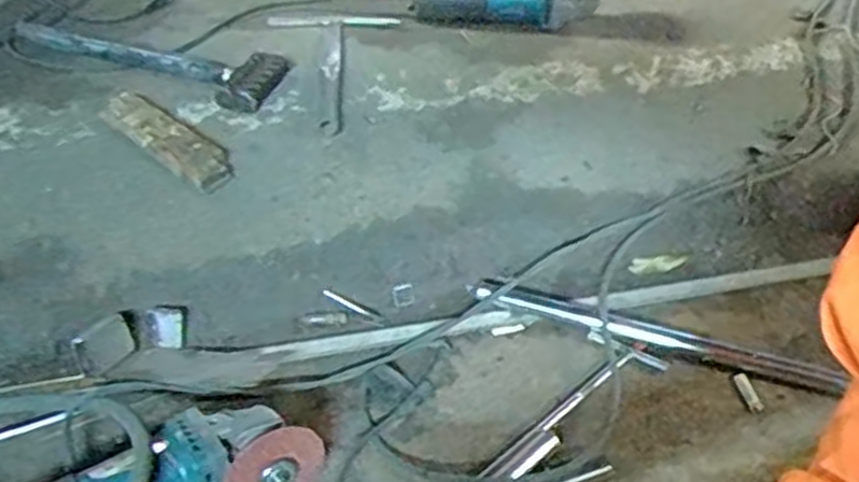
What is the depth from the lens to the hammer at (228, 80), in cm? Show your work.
Edge pixels: (17, 35), (290, 70)
True size across the line of sight ≈ 32.7 cm
Apparent size = √((290 − 17)² + (70 − 35)²) = 275 px
Focal length ≈ 850 px
Depth = focal length × true size / apparent size = 850 × 32.7 / 275 = 101.1 cm
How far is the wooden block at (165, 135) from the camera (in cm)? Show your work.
Edge pixels: (108, 100), (230, 179)
True size across the line of sight ≈ 15.4 cm
Apparent size = √((230 − 108)² + (179 − 100)²) = 145 px
Depth = focal length × true size / apparent size = 850 × 15.4 / 145 = 90.3 cm
